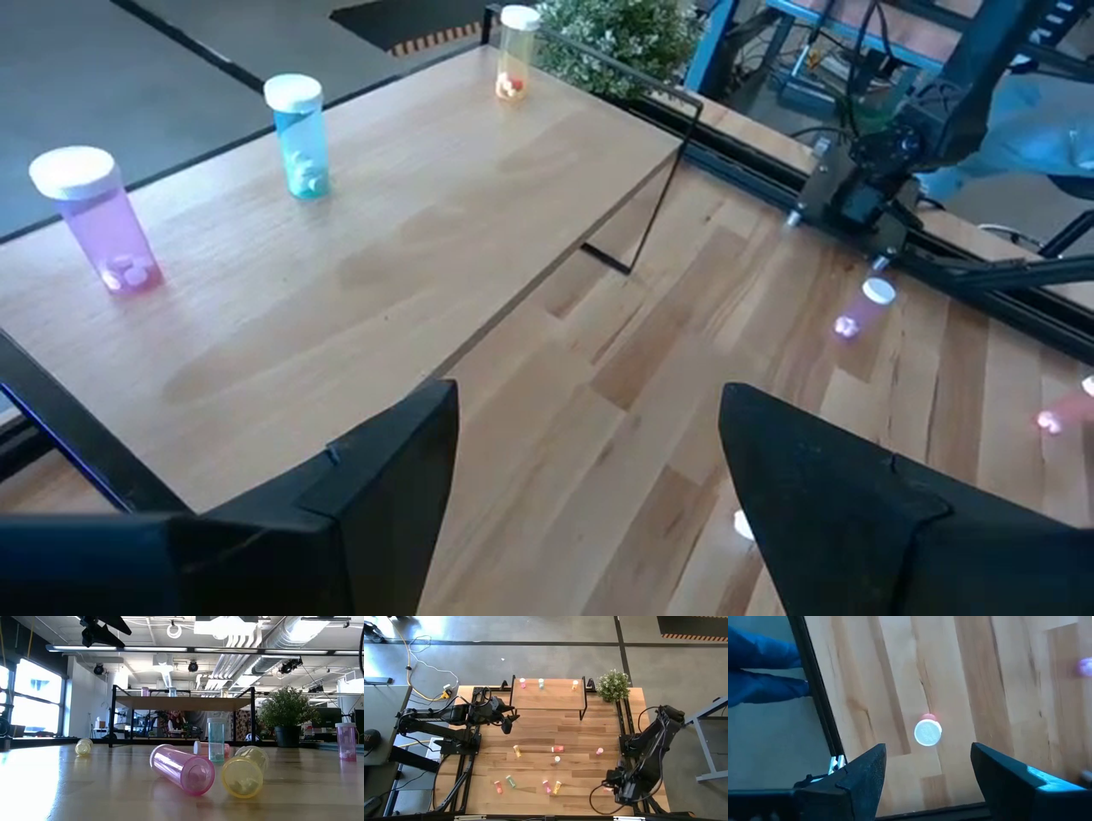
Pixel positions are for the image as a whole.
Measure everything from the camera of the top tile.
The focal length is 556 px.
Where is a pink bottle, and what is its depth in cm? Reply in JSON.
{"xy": [95, 217], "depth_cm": 22.1}
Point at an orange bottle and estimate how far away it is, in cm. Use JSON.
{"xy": [512, 31], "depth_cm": 39.3}
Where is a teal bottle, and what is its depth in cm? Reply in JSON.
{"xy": [301, 132], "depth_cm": 28.7}
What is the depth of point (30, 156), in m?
1.72
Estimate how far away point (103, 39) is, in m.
2.23
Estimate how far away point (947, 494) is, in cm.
6.4
